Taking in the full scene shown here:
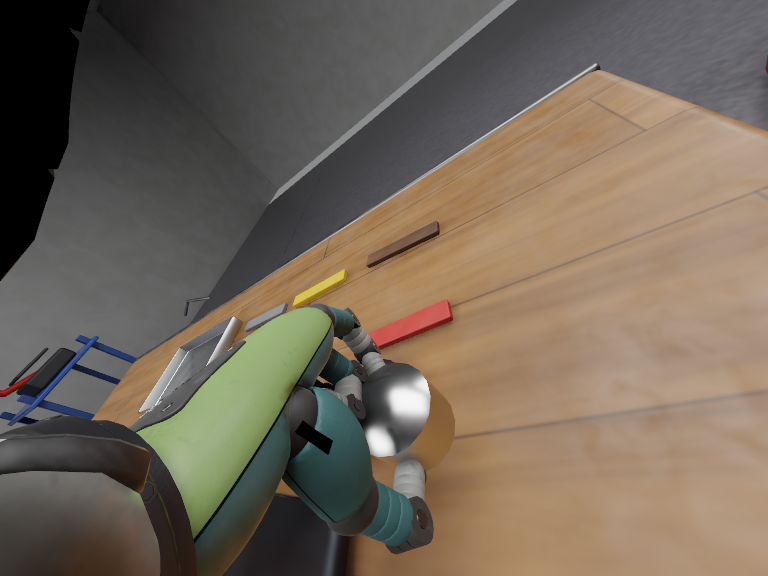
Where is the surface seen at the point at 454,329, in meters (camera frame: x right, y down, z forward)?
(0.071, 0.042, 0.285)

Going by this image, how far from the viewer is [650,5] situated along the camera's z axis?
203.6cm

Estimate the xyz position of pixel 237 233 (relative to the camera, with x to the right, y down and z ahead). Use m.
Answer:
(-3.224, -1.199, 6.194)

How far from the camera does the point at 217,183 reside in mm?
6271

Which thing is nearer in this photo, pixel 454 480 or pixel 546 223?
pixel 454 480

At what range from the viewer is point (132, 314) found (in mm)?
4094

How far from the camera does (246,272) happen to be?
14.660ft

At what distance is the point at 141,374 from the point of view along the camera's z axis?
3.171 feet

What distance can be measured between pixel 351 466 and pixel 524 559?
14.6 cm

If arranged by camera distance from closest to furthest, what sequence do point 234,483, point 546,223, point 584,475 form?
1. point 234,483
2. point 584,475
3. point 546,223

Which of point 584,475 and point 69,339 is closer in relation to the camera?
point 584,475

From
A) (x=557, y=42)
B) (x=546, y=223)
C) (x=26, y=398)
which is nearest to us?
(x=546, y=223)

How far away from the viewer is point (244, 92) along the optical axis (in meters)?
6.318

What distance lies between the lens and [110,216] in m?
4.340

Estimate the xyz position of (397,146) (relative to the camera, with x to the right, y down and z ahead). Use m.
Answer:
(0.176, -1.840, 3.661)

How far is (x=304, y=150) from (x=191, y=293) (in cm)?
444.7

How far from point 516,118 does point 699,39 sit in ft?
6.957

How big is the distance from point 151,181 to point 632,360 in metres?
6.833

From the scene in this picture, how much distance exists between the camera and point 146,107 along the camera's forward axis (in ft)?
18.228

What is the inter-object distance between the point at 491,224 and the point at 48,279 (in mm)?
5379

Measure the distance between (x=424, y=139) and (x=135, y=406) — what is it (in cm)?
335.8

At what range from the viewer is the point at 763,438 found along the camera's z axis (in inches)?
5.34

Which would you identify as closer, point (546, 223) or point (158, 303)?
point (546, 223)
